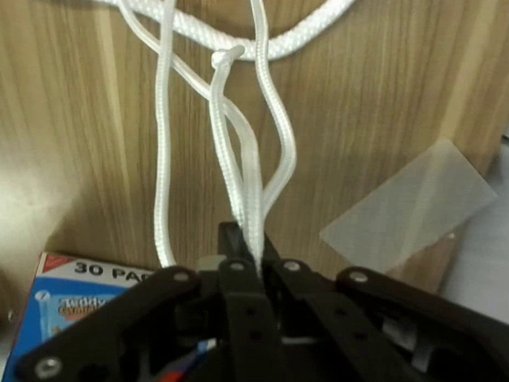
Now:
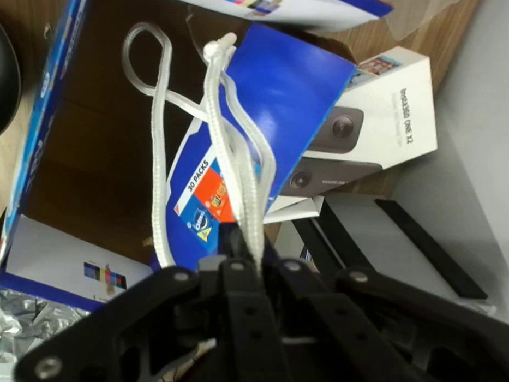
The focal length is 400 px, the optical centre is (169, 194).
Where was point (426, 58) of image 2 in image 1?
hidden
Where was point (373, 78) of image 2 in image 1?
hidden
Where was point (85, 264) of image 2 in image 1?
out of view
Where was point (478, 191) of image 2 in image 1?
out of view
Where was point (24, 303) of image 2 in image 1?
out of view
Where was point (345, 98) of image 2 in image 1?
hidden
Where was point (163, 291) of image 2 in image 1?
on the gripper
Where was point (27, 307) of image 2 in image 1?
out of view
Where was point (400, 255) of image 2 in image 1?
out of view
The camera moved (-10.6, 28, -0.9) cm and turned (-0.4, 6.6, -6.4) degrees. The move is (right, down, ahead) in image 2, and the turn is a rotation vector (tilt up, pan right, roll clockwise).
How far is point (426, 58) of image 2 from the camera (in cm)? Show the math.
Match in image 1: hidden, so can't triangulate
Depth ≈ 40.9 cm
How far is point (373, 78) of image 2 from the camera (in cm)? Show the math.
Match in image 1: hidden, so can't triangulate
Depth ≈ 42.0 cm
